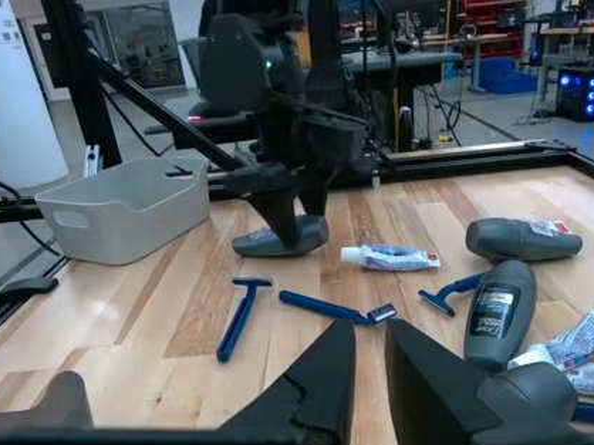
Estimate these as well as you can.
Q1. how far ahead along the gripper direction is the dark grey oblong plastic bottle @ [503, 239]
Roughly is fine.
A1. 33 cm.

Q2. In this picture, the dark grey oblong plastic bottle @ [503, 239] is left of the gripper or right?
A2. Right.

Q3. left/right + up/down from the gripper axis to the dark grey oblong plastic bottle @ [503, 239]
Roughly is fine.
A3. Right 16 cm; down 9 cm.

